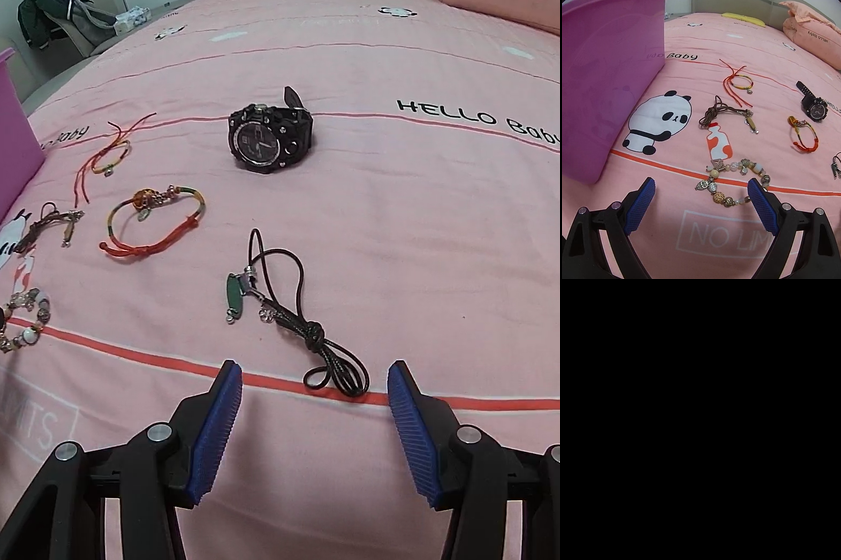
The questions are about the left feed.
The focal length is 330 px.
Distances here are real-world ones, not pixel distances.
d(pixel (x=411, y=176), pixel (x=349, y=286)) ... 10.5 cm
range to pixel (x=135, y=316) ... 18.1 cm
pixel (x=359, y=193) camera depth ... 20.8 cm
est. distance pixel (x=135, y=316) to pixel (x=387, y=481) ... 15.8 cm
distance to pixel (x=349, y=286) minus distance to pixel (x=387, y=481) ... 5.6 cm
pixel (x=411, y=176) camera range ... 21.1 cm
depth of pixel (x=388, y=245) ... 17.9 cm
